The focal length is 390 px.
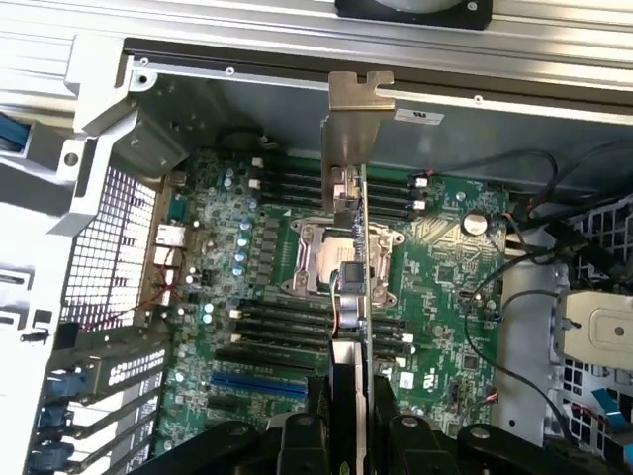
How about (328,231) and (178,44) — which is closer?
(178,44)

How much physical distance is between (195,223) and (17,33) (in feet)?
1.006

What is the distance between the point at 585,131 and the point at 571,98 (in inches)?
1.01

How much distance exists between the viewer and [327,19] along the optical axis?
40.5 cm

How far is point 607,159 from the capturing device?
0.263m

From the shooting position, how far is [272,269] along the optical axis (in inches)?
13.91

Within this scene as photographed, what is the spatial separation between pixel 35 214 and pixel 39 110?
11.5cm

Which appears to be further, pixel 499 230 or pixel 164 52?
pixel 499 230

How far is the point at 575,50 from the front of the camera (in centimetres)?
38.8

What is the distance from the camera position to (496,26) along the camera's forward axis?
396 millimetres

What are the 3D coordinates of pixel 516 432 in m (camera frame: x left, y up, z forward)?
(-0.179, -0.169, 0.342)

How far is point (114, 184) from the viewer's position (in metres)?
0.264

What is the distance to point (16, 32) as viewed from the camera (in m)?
0.417

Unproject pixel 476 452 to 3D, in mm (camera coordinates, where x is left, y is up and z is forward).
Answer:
(-36, -48, 87)

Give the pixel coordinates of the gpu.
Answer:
(359, 268)

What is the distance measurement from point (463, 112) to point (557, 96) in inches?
1.92

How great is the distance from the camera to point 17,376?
199 mm
